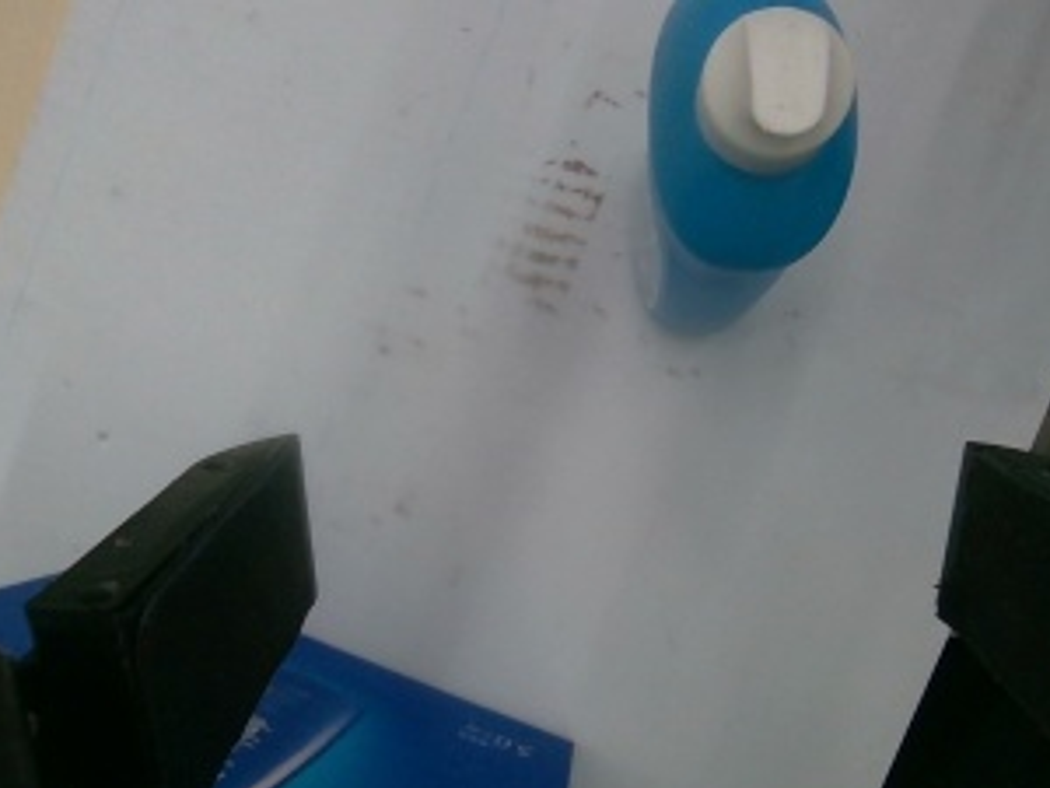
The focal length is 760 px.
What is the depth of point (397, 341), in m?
0.36
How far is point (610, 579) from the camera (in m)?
0.36
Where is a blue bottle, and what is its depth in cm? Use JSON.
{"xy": [754, 78], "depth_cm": 15.6}
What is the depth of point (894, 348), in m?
0.35
